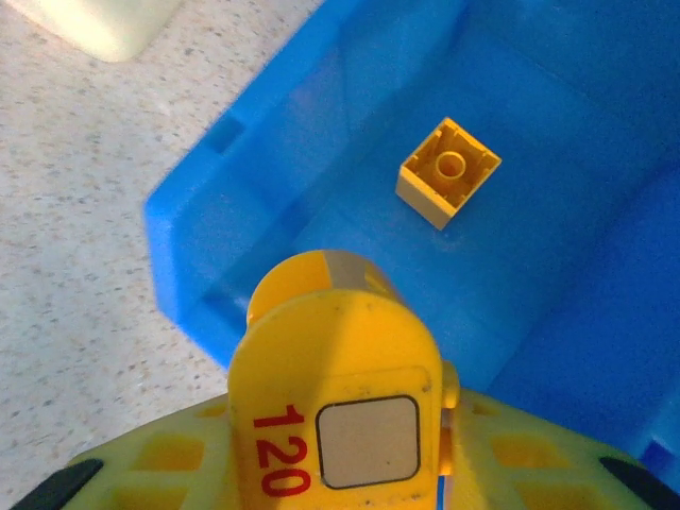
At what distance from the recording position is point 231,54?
250 mm

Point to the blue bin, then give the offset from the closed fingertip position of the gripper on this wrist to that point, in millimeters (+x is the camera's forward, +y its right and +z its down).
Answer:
[351,218], offset (132, 4, -57)

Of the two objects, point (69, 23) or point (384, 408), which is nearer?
point (384, 408)

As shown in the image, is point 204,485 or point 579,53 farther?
point 579,53

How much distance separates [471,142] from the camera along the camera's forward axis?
0.606ft

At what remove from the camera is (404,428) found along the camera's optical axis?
0.247 ft

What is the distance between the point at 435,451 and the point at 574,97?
224 millimetres

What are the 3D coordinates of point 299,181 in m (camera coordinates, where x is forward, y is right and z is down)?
(0.174, -0.018, -0.033)

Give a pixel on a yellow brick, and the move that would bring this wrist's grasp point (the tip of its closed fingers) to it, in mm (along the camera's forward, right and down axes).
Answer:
(448,171), offset (99, 48, -75)

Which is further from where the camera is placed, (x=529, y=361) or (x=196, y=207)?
(x=529, y=361)

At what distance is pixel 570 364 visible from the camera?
159 mm

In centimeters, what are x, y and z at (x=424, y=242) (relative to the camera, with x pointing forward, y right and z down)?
(22.1, 4.4, -0.9)

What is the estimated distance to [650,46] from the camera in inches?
7.51

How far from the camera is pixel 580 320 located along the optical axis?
17.7 cm

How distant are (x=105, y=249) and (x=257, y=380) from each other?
0.672 ft

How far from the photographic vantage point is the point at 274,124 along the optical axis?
12.8 cm

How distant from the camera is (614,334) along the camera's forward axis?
0.148 m

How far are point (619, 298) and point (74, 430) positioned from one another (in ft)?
0.886

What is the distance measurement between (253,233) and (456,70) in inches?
6.04

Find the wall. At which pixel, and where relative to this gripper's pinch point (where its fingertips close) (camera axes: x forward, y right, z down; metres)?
(186, 227), offset (0.032, -0.048, -0.044)
